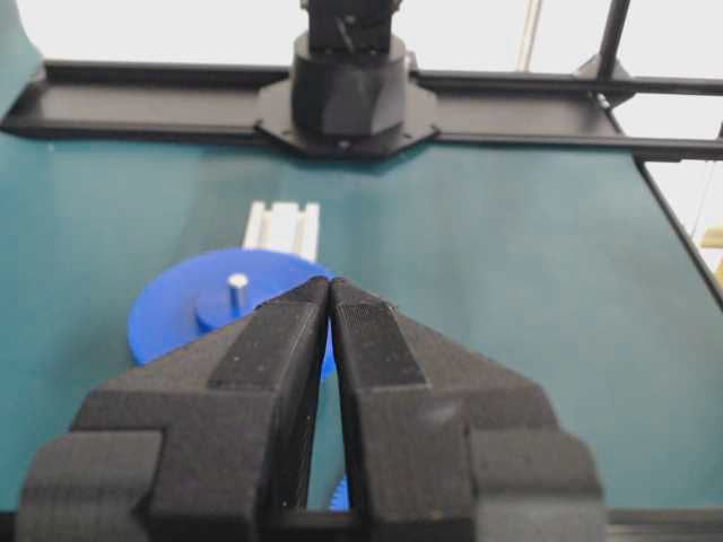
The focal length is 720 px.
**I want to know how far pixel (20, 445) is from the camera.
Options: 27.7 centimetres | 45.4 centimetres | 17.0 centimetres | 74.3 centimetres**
45.4 centimetres

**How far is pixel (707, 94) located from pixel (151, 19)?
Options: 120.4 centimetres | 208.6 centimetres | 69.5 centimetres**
120.4 centimetres

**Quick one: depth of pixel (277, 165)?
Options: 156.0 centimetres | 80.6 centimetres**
80.6 centimetres

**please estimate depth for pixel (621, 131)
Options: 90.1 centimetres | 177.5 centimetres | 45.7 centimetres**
90.1 centimetres

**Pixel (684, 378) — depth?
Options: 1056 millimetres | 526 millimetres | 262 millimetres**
526 millimetres

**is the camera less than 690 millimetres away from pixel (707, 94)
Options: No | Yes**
No

